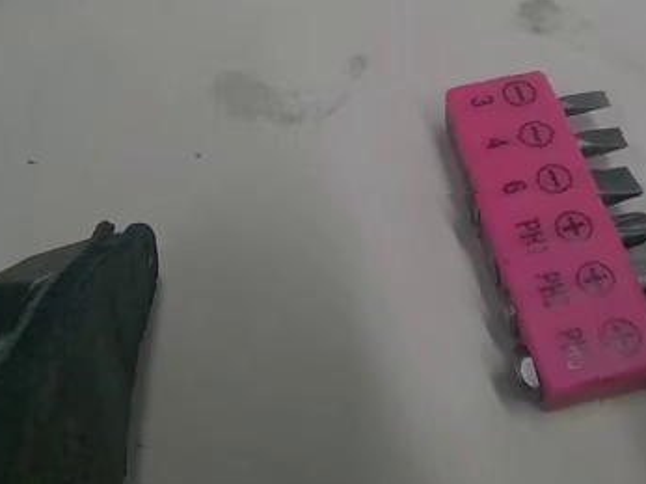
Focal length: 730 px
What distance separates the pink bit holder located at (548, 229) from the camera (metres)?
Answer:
0.092 m
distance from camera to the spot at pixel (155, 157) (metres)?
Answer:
0.116 m
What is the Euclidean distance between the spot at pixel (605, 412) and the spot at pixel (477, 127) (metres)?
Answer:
0.040 m
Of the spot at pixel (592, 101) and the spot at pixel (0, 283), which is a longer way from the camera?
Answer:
the spot at pixel (592, 101)
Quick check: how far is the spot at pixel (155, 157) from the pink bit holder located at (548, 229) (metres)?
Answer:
0.061 m
